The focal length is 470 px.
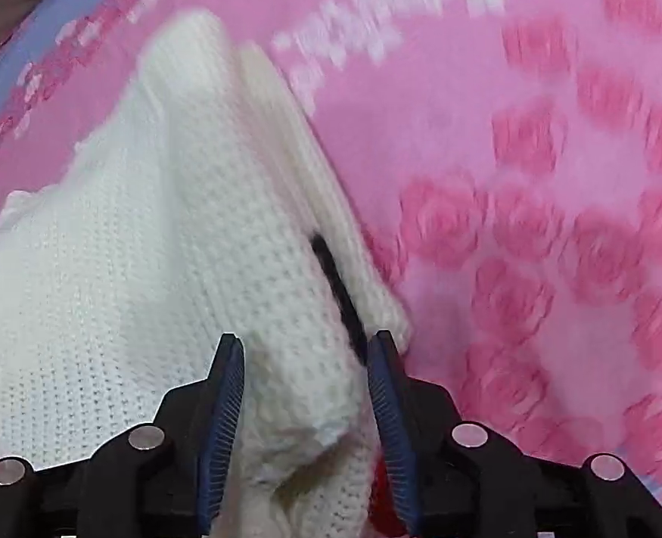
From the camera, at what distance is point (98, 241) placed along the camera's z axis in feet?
0.652

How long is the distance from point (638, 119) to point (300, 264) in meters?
0.147

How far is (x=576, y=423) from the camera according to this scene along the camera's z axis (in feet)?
0.453

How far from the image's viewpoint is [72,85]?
0.389m

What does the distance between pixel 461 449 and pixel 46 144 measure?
45.4 cm

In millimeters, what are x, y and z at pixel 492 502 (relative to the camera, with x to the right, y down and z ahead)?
(26, 37, 65)

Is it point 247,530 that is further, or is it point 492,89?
point 492,89

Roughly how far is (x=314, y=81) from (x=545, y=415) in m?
0.203

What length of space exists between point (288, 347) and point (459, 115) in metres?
0.132

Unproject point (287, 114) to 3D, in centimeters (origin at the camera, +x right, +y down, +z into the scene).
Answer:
(-1.9, -7.0, 20.4)

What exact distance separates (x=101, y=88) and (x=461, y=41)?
314 millimetres

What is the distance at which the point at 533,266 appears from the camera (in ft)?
0.526

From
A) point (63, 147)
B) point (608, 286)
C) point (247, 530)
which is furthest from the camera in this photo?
point (63, 147)

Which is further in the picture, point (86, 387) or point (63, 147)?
point (63, 147)

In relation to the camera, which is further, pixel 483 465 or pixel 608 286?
pixel 608 286

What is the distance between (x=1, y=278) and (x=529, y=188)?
0.271 meters

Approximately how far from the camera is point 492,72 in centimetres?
19.5

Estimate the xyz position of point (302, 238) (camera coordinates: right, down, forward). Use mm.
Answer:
(-9, -9, 143)

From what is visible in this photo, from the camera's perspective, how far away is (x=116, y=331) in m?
0.175

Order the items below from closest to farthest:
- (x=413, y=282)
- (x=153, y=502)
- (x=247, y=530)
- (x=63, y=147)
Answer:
(x=153, y=502), (x=247, y=530), (x=413, y=282), (x=63, y=147)

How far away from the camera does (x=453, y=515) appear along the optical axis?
6.8 centimetres

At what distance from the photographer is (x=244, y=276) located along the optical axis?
0.140m

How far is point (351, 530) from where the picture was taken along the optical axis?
0.130 m
